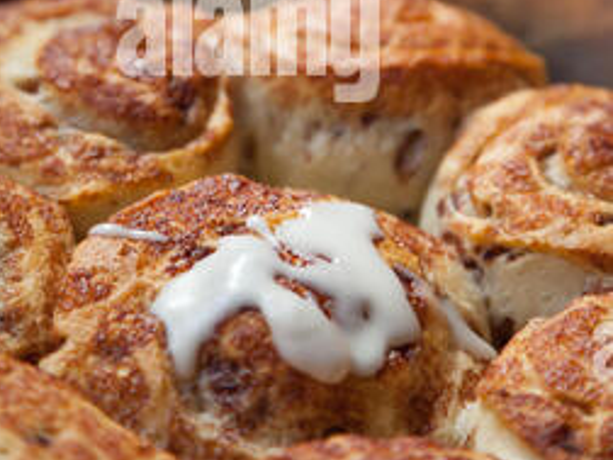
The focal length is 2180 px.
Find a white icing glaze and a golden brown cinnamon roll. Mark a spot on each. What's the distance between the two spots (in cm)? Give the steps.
White icing glaze: pixel (283, 307), depth: about 38.1 cm
Golden brown cinnamon roll: pixel (266, 322), depth: about 37.9 cm
Offset in the image plane: about 0.4 cm
Depth offset = 38.1 - 37.9 = 0.2 cm
Distance = sqrt(offset in the image plane^2 + depth offset^2) = sqrt(0.4^2 + 0.2^2) = 0.4 cm
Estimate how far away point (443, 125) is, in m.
0.45
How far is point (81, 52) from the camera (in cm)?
45.3
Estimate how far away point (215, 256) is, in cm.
39.1
